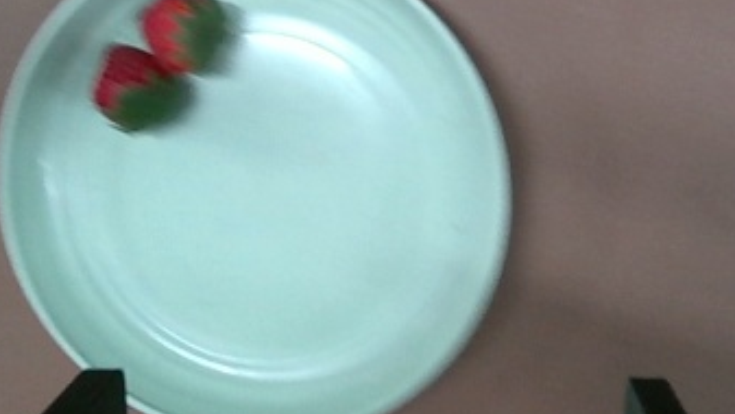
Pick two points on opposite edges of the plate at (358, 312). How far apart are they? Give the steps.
Physical size ≈ 20.2 cm
Edge pixels: (44, 21), (464, 348)
Size in the image = √((464 - 44)² + (348 - 21)²) = 532 px
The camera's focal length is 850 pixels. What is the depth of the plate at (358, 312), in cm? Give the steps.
Depth = focal length · physical size / size in the image = 850 · 20.2 / 532 = 32.3 cm
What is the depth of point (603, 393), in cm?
34.2
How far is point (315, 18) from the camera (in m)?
0.333
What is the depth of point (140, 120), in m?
0.323
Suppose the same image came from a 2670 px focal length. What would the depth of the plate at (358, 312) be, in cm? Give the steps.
Depth = focal length · physical size / size in the image = 2670 · 20.2 / 532 = 101.4 cm
